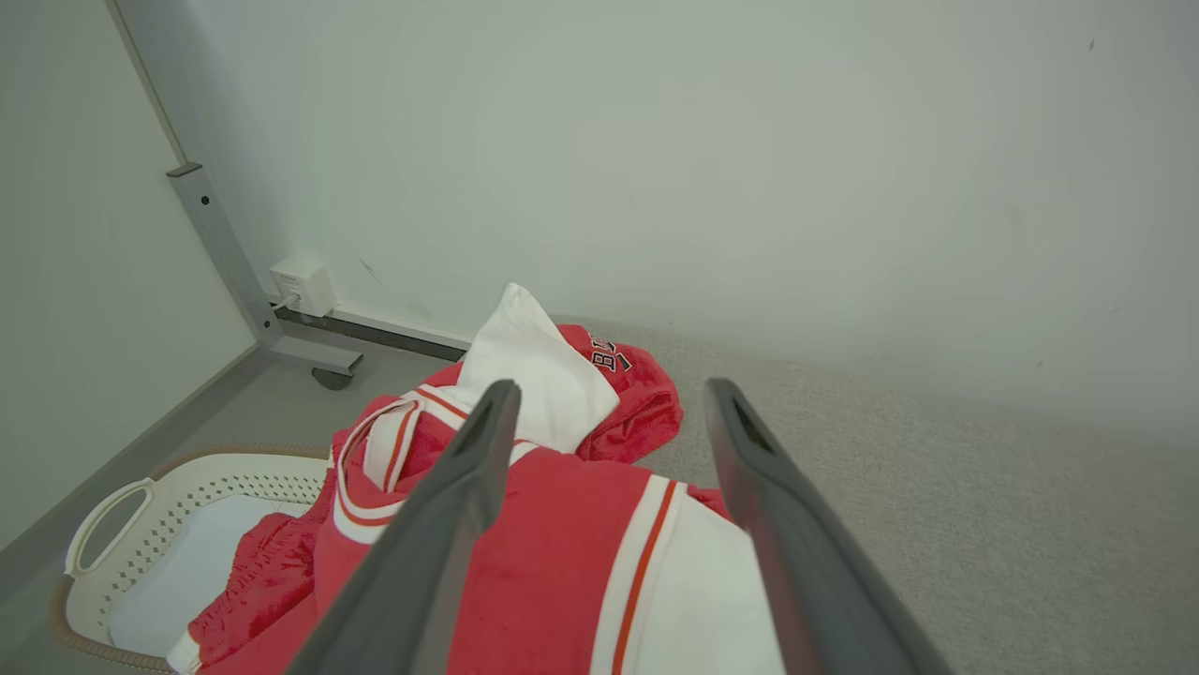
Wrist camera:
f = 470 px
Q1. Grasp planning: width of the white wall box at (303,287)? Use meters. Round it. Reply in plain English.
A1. The physical width of the white wall box at (303,287) comes out to 0.10 meters.

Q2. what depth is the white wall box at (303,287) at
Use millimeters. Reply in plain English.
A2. The white wall box at (303,287) sits 809 millimeters from the camera.

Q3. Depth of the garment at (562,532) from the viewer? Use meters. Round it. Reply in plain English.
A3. The z-distance from the camera to the garment at (562,532) is 0.17 meters.

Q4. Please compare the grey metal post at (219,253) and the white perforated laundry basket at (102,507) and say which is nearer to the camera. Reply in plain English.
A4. Between the grey metal post at (219,253) and the white perforated laundry basket at (102,507), the one more in the foreground is the white perforated laundry basket.

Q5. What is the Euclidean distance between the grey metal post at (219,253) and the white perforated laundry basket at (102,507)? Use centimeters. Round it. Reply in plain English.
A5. Straight-line distance, the grey metal post at (219,253) to the white perforated laundry basket at (102,507): 37 centimeters.

